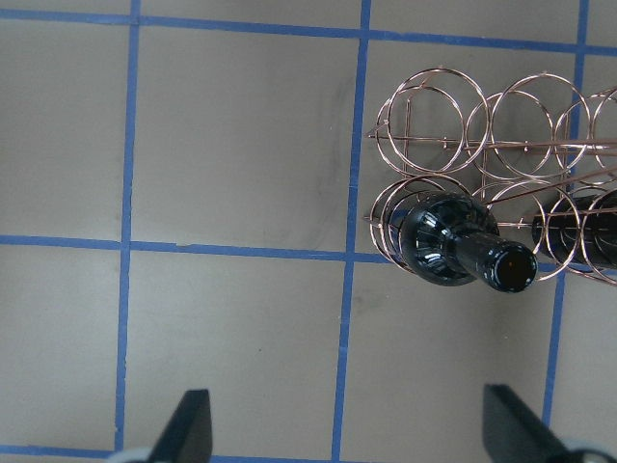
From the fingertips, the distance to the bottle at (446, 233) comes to 7.0 inches.
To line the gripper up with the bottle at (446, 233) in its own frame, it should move 3.2 inches right and 1.6 inches up.
